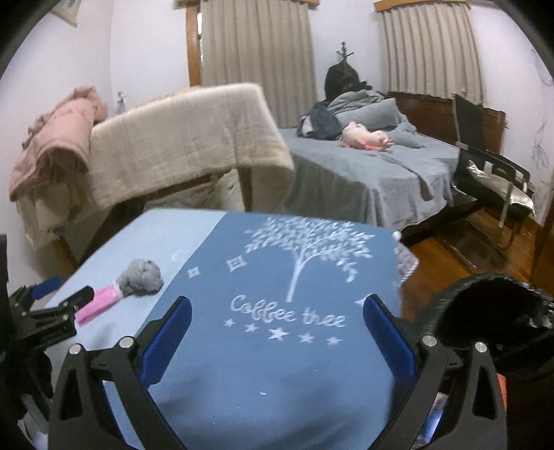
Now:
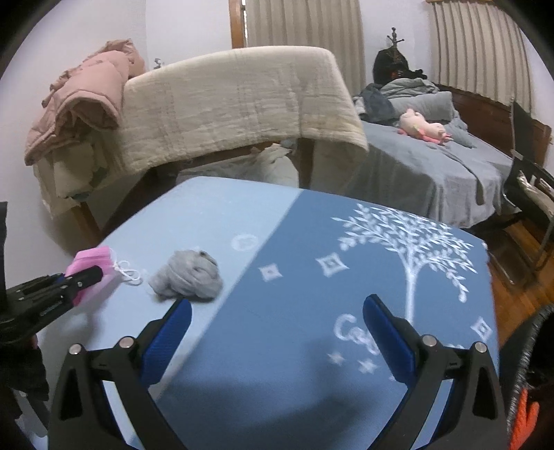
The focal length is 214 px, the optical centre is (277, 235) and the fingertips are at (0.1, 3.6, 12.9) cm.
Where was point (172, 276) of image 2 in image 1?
[130, 275]
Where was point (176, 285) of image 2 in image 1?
[132, 280]
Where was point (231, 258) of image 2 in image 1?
[170, 266]
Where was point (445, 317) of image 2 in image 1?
[327, 295]
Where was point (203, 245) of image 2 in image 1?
[151, 257]
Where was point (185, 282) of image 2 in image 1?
[138, 278]
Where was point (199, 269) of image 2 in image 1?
[147, 270]
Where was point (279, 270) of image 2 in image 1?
[199, 270]
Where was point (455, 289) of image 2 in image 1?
[344, 273]
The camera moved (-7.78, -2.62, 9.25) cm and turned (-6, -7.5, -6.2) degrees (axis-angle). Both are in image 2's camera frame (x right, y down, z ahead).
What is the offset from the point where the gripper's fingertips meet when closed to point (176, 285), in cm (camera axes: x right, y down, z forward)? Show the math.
In image 1: (132, 280)
Lens distortion: too large to triangulate
Depth ≈ 16.9 cm
Right of the camera ≈ -8.9 cm
Down from the camera ≈ 4.3 cm
From the fingertips = (right, down, depth) − fingertips = (-8.9, 4.3, 16.9) − (0.1, 3.6, 12.9) = (-9.0, 0.7, 4.0) cm
If I closed now, would that point be between the fingertips? no
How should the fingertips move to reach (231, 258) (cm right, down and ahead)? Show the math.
In image 1: (170, 266)
Lens distortion: too large to triangulate
Depth ≈ 23.5 cm
Right of the camera = (x − centre x) × depth ÷ focal length = (231 − 277) × 23.5 ÷ 214 = -5.1 cm
Down from the camera = (y − centre y) × depth ÷ focal length = (258 − 235) × 23.5 ÷ 214 = 2.5 cm
From the fingertips = (right, down, depth) − fingertips = (-5.1, 2.5, 23.5) − (0.1, 3.6, 12.9) = (-5.2, -1.1, 10.6) cm
If I closed now, would that point be between the fingertips? no
